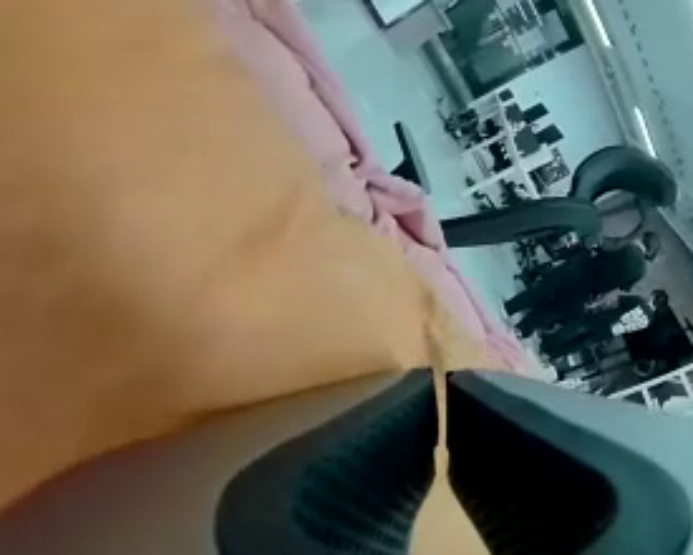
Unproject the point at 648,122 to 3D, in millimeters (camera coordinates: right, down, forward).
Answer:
(4123, -2004, 3838)

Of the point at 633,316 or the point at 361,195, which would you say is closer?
the point at 361,195

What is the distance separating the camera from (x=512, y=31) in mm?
3520

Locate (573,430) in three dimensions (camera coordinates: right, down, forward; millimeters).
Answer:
(43, 33, 67)

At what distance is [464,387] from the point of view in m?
0.095

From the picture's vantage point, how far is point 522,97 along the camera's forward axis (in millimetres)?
3875

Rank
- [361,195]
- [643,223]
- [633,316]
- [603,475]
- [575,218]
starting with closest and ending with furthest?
[603,475], [361,195], [575,218], [643,223], [633,316]

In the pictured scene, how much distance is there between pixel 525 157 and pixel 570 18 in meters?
1.923

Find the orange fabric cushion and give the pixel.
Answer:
[66,180]

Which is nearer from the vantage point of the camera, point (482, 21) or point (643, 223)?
point (643, 223)

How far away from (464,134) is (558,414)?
15.411ft

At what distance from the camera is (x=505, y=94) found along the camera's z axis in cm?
393.6

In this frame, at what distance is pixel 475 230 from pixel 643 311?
4101 mm

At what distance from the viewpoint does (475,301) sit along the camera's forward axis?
352mm

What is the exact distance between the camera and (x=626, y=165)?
435 millimetres

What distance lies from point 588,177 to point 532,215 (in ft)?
0.398

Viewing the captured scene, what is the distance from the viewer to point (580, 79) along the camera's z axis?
3.530 meters

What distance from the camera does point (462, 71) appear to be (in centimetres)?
397.4
